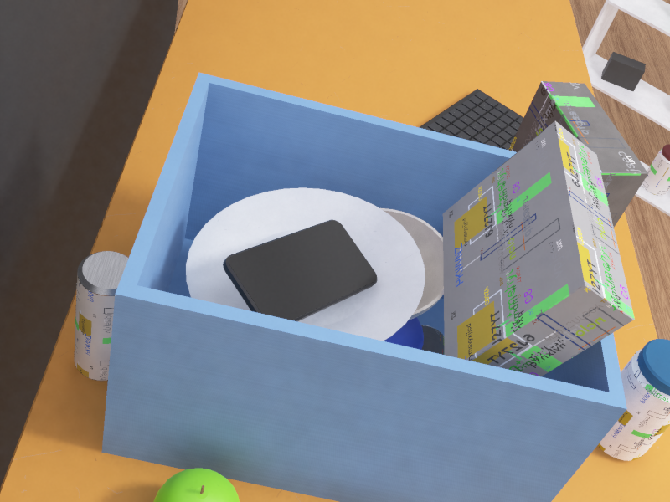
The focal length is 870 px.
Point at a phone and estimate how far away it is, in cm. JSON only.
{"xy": [301, 272], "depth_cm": 74.9}
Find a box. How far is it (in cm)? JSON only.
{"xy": [533, 260], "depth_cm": 70.7}
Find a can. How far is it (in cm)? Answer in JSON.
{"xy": [96, 311], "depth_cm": 76.5}
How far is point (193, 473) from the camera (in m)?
0.725
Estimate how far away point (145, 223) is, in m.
0.694
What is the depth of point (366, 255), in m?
0.833
